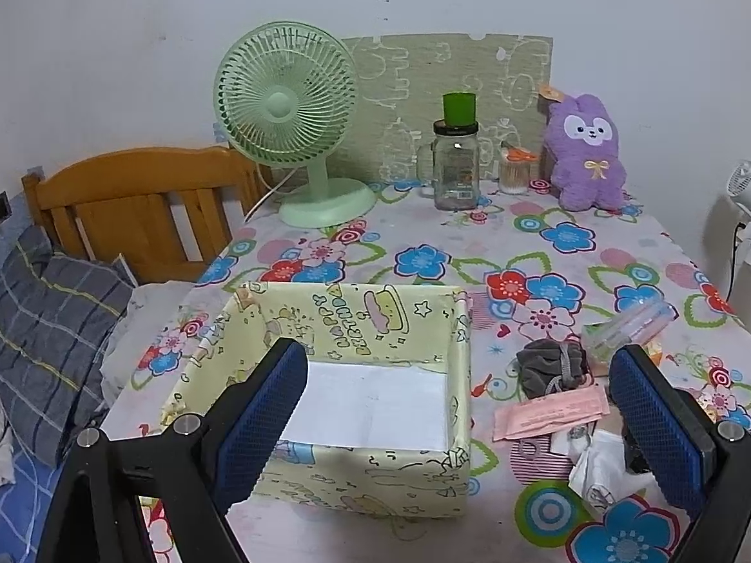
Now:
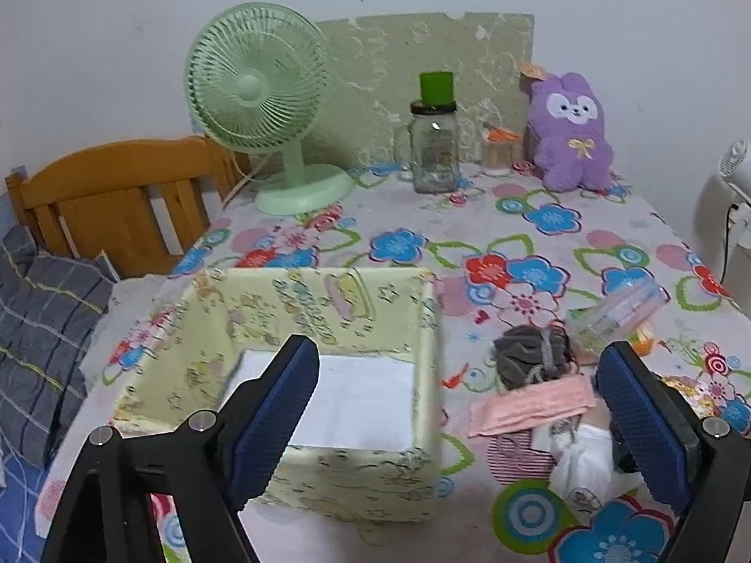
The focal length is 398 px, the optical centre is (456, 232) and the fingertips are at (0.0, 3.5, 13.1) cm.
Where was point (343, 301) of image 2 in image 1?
[379, 315]
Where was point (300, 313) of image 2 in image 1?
[337, 325]
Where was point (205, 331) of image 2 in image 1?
[244, 341]
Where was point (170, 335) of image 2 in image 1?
[213, 344]
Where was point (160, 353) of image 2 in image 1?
[203, 361]
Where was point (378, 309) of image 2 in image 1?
[412, 323]
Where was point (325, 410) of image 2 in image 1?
[358, 414]
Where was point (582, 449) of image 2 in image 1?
[597, 452]
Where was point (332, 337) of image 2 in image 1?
[366, 348]
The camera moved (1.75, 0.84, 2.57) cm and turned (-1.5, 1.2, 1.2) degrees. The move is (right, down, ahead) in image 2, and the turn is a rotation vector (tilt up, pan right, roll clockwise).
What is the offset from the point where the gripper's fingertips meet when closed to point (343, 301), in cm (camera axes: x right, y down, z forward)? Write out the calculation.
Match in image 1: (379, 315)
Lens distortion: too large to triangulate
Depth by eye ≈ 29.1 cm
Right of the camera ≈ -8.5 cm
Down from the camera ≈ 5.3 cm
Offset = (right, down, depth) - fingertips = (-8.5, 5.3, 29.1) - (0.0, 3.5, 13.1) = (-8.5, 1.8, 16.0) cm
Between the fingers? no
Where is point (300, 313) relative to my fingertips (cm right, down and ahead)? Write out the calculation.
Match in image 1: (337, 325)
Lens distortion: too large to triangulate
Depth by eye ≈ 29.4 cm
Right of the camera ≈ -12.3 cm
Down from the camera ≈ 6.4 cm
Offset = (right, down, depth) - fingertips = (-12.3, 6.4, 29.4) - (0.0, 3.5, 13.1) = (-12.3, 2.9, 16.3) cm
Between the fingers? no
